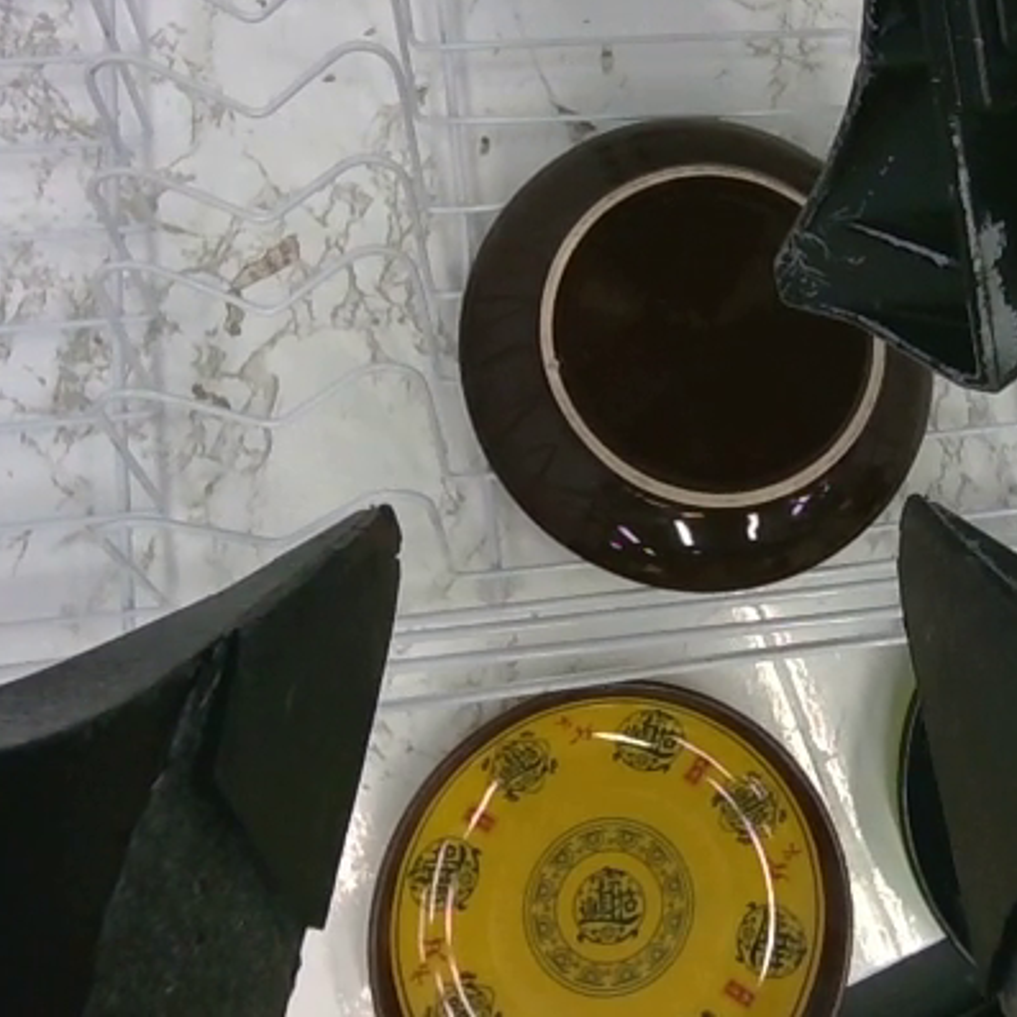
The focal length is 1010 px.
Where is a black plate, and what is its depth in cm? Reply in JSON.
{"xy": [703, 434], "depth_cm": 30.9}
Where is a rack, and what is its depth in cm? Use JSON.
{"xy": [208, 67], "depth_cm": 35.2}
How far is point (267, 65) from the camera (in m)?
0.35
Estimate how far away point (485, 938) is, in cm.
31.6
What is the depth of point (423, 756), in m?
0.33
